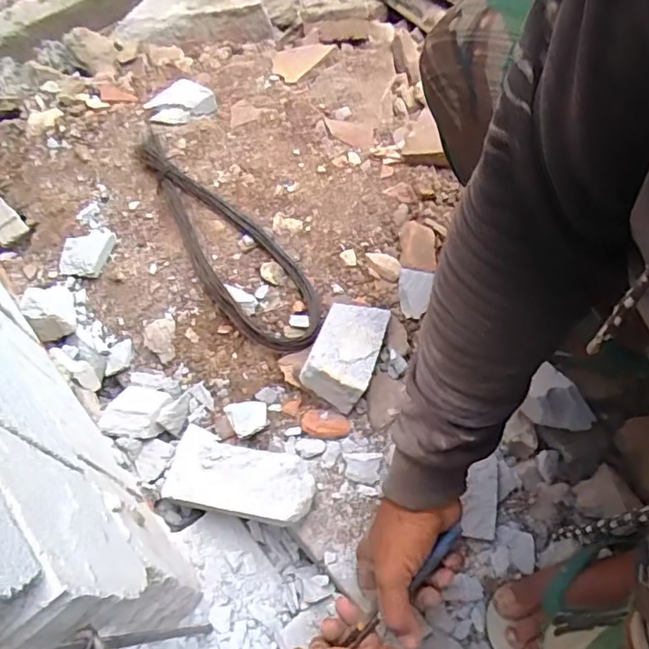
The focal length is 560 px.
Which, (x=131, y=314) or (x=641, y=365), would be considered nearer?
(x=641, y=365)

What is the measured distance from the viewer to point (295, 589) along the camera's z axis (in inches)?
24.99

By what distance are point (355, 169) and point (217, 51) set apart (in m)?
0.40

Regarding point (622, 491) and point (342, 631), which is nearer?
point (342, 631)

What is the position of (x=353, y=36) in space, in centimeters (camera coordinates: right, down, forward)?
(5.4, -54.8, 106.9)

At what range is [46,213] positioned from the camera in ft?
2.94

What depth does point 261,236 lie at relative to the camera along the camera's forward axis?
806 mm

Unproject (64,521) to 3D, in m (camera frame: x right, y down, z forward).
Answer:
(-0.153, 0.116, 0.331)

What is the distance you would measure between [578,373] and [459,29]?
0.41 metres

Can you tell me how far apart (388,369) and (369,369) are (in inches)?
2.13

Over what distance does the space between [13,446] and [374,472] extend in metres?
0.41

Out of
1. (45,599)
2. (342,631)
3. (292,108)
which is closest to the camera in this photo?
(45,599)

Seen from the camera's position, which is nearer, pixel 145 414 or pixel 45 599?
pixel 45 599

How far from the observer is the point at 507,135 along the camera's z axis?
333 mm

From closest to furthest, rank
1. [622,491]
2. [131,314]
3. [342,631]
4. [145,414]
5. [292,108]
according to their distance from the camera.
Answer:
[342,631] < [622,491] < [145,414] < [131,314] < [292,108]

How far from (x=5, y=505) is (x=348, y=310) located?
508 mm

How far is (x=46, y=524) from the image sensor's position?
0.978 feet

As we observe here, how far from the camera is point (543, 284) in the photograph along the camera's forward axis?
377mm

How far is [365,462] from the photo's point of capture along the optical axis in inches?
25.83

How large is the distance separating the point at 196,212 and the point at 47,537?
60.2 cm

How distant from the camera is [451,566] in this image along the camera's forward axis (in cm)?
50.7

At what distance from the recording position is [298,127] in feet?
3.01

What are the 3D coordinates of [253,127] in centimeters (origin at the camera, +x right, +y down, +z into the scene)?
(-11.5, -31.9, 91.0)
